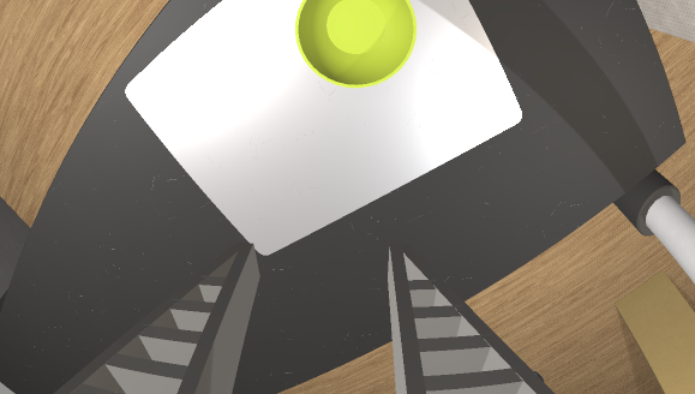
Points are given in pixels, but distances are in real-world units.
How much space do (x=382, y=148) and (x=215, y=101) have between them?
7.62 inches

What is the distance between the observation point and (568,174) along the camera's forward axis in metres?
0.442

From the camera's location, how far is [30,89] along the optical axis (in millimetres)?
1197

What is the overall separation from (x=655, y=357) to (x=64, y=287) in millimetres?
2247

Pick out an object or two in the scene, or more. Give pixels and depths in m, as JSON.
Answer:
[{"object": "bowl", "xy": [355, 29], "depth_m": 0.360}]

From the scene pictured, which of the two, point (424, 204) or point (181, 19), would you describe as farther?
point (424, 204)

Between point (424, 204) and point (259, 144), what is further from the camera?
point (424, 204)

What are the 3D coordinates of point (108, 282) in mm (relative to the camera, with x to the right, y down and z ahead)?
(-406, 149, 568)

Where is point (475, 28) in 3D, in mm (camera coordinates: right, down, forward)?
(130, -171, 357)

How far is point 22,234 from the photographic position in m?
1.509

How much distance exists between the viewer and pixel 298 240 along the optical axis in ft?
1.648

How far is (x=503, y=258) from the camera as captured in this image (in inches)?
20.21

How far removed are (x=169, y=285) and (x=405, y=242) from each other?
14.44 inches

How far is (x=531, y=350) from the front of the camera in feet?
6.309

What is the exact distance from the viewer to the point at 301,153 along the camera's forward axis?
0.436m

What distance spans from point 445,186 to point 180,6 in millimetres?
363

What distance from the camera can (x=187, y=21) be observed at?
35.9 cm
